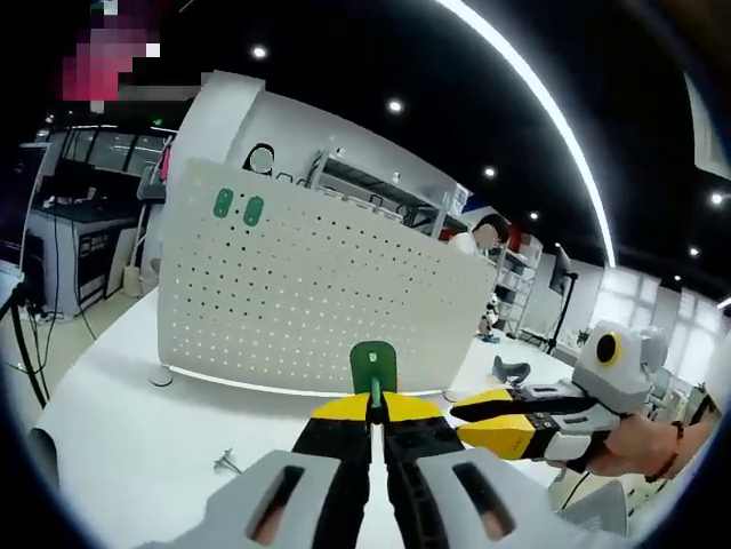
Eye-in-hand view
What is the range offset of point <483, 185> behind the white perforated mounting plate seen at <331, 297>?
Around 126.9 inches
Say which is more distant from the camera: the small metal hook seen at <229, 462> or the green hook assembly seen at <372, 368>.
The small metal hook
Check whether point <218, 332> lies at a greater depth than point <538, 166>. (yes/no)
No
Checking: how far is the white perforated mounting plate seen at <331, 297> from the small metal hook seen at <229, 462>?
Around 12.4 inches
